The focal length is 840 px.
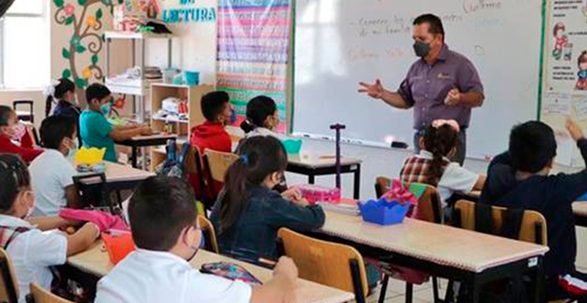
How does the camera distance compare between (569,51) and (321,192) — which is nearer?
(321,192)

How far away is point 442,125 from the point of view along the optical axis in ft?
13.7

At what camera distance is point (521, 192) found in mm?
3444

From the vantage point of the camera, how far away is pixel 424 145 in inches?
166

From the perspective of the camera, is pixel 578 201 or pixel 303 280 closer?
pixel 303 280

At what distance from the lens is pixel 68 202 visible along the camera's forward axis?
416cm

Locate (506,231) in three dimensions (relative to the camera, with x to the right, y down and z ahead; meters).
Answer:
(0.83, 0.31, 3.31)

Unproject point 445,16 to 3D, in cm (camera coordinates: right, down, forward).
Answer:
(106, -94, 592)

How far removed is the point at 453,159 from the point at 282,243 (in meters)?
2.29

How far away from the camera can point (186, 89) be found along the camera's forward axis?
822cm

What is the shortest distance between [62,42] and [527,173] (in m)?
6.48

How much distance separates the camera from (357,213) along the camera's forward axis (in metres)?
3.52

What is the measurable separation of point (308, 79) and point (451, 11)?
1.58 meters

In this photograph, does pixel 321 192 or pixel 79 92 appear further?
pixel 79 92

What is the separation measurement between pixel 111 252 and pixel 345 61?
172 inches

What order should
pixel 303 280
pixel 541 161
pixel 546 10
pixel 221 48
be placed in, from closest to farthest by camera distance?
1. pixel 303 280
2. pixel 541 161
3. pixel 546 10
4. pixel 221 48

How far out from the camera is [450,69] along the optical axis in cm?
521

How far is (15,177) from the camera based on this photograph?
2.62 meters

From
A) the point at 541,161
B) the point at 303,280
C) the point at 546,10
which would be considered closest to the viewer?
the point at 303,280

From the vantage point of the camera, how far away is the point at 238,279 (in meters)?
2.16

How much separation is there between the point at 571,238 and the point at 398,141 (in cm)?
289

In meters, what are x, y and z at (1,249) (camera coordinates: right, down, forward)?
(-0.84, 0.28, 2.38)

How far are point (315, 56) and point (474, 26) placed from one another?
5.32ft
